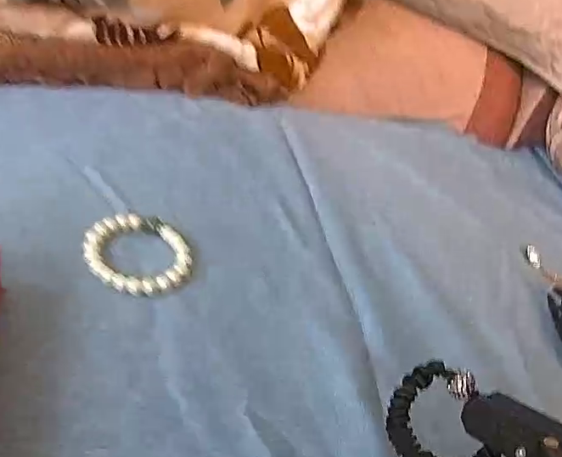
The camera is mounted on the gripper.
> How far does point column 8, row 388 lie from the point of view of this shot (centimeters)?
23.4 centimeters
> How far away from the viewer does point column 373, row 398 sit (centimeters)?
30.5 centimeters
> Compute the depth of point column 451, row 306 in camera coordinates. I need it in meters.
0.397 meters
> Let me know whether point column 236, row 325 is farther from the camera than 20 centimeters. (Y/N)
Y
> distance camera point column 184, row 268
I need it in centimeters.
33.4 centimeters
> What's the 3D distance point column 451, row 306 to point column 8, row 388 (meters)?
0.321 meters
